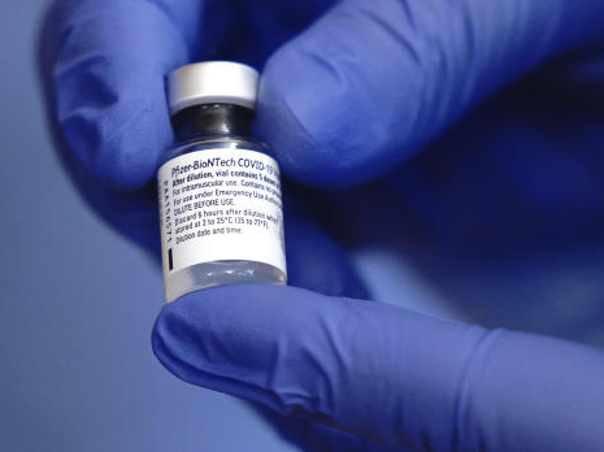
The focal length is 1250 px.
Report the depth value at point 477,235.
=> 23.3 centimeters
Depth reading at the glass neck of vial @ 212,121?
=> 17.8 centimeters
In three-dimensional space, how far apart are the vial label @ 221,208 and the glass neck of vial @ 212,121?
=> 2.0 centimeters
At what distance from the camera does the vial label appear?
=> 16.3 centimeters
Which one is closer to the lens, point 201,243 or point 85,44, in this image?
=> point 201,243
